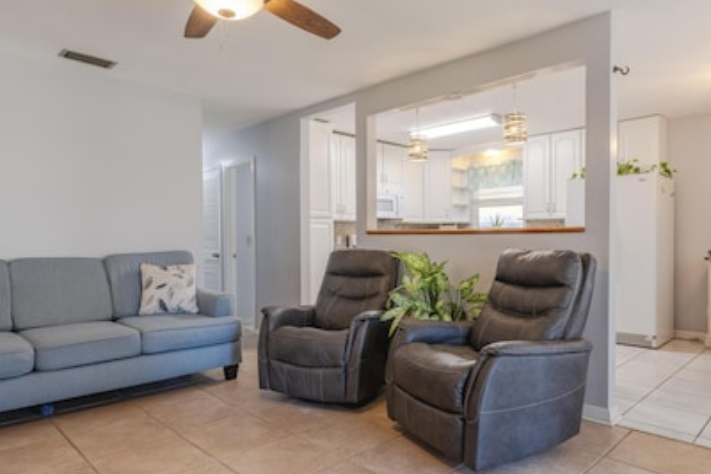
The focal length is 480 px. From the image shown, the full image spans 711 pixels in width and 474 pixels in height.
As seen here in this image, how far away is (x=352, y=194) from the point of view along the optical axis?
18.9 ft

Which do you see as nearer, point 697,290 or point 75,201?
point 75,201

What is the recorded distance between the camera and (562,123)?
5.53 m

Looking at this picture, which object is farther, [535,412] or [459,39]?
[459,39]

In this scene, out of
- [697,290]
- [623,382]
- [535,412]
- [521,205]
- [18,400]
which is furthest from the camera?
[521,205]

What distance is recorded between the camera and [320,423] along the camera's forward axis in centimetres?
280

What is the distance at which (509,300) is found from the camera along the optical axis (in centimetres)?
275

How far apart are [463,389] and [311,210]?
328cm

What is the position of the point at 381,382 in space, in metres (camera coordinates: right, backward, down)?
(0.18, -3.13, 0.96)

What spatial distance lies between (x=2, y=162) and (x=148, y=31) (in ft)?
5.12

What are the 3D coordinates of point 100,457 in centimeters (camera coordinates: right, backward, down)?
(-126, -245, 110)

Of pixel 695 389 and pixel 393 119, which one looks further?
pixel 393 119

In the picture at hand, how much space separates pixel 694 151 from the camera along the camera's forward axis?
5008mm

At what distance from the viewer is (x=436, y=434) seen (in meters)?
2.26

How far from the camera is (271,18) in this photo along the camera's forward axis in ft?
9.97

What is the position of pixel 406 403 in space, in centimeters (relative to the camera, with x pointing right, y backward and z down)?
(27, -249, 88)

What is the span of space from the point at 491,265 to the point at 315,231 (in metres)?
2.27

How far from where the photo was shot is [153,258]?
4160mm

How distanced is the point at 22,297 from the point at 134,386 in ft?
3.29

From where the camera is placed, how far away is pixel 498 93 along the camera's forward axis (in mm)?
4406

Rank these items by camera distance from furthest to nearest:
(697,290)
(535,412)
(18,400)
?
(697,290), (18,400), (535,412)

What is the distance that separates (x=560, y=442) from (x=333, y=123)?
4.11m

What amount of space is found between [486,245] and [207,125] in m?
3.90
